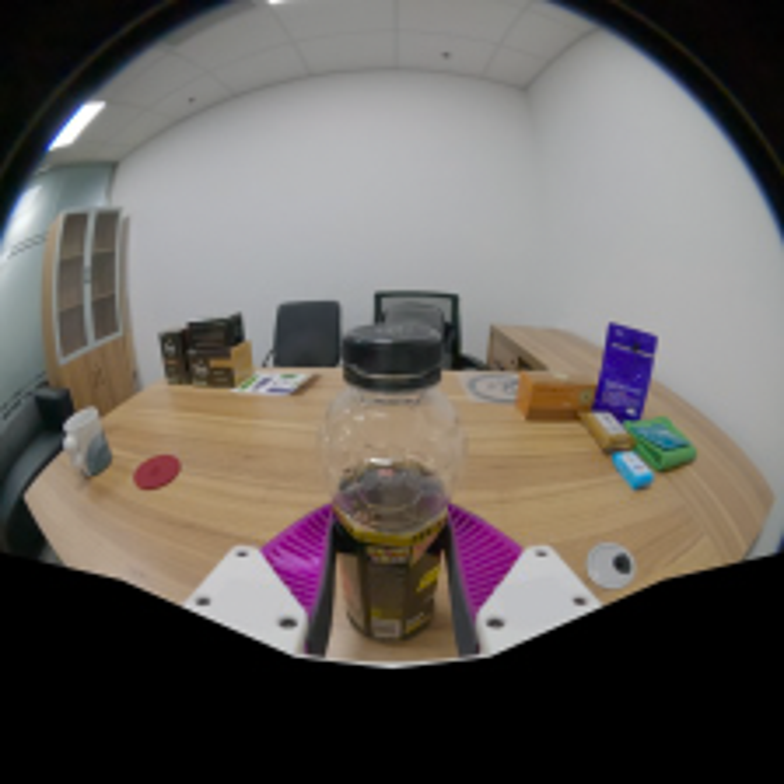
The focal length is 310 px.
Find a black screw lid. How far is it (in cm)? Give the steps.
Pixel: (390, 355)
Opposite edges: (344, 355), (439, 355)
Span in the image = 439 - 344 = 95 px
True span ~ 3.1 cm
Distance from the camera = focal length * true span / span in the image = 310 * 3.1 / 95 = 10.1 cm
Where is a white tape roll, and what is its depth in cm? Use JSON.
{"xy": [614, 561], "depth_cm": 21.8}
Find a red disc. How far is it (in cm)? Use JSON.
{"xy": [155, 467], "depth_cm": 35.5}
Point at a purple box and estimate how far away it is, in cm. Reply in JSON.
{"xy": [628, 362], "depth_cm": 47.6}
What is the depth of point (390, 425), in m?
0.100
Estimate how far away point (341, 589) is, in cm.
22.9
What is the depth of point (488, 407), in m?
0.586
